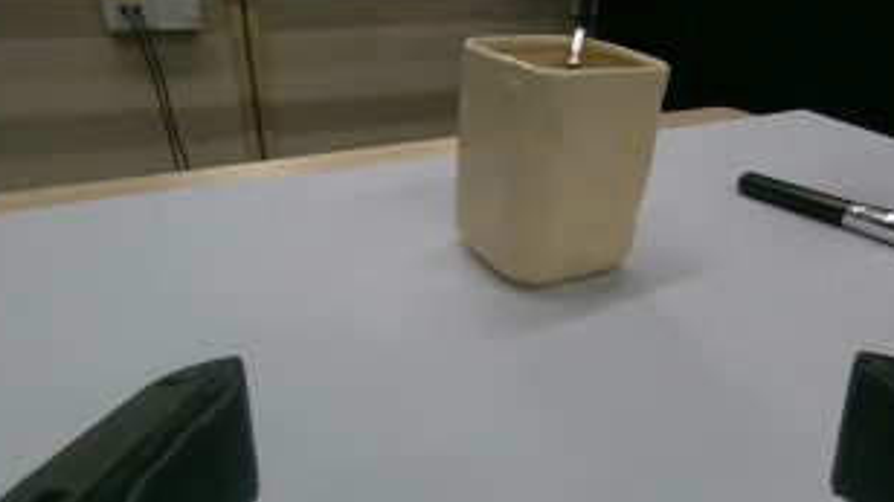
How wide must the gripper open to fit around the cream square cup near (555, 120)?
A. 3 centimeters
B. 4 centimeters
C. 9 centimeters
D. 6 centimeters
Answer: C
